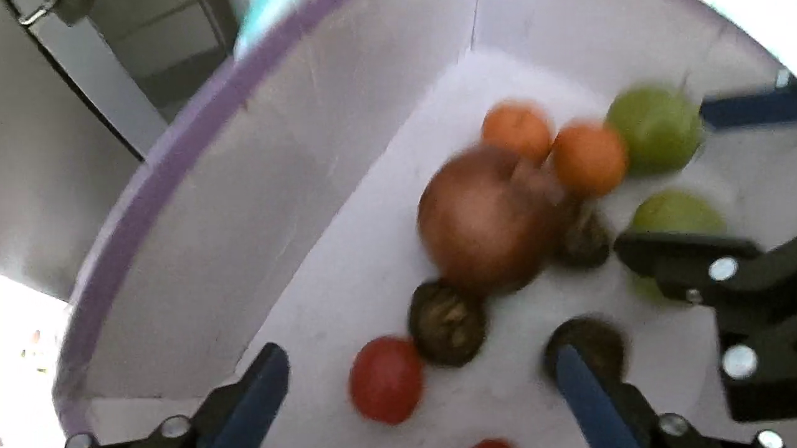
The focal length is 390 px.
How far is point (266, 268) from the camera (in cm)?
16.8
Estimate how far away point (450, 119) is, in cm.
23.3
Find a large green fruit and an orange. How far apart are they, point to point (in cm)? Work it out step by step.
Large green fruit: at (657, 121), depth ≈ 17.6 cm
Orange: at (515, 124), depth ≈ 19.5 cm
Difference across the image ≈ 7.9 cm
Depth difference = 19.5 - 17.6 = 1.9 cm
Straight-line distance = sqrt(difference across the image^2 + depth difference^2) = sqrt(7.9^2 + 1.9^2) = 8.1 cm
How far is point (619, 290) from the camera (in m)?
0.196
